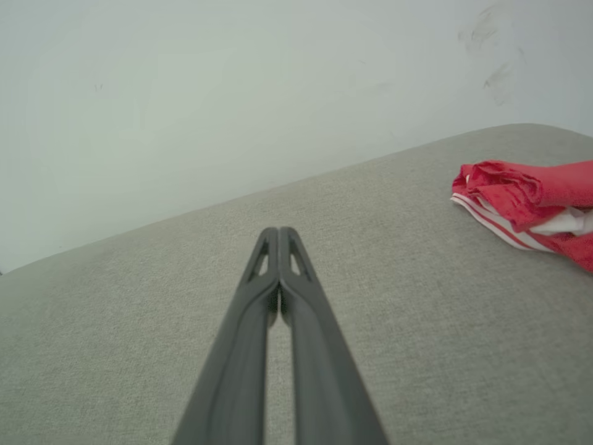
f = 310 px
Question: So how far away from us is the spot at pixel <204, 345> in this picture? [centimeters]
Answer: 25 centimeters

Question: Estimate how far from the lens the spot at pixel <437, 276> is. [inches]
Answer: 10 inches

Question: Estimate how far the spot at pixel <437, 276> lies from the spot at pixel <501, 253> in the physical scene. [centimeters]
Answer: 5 centimeters

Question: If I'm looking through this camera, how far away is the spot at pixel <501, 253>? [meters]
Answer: 0.25 meters

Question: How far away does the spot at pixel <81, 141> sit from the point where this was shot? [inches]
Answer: 26 inches

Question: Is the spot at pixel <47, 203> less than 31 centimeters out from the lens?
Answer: No

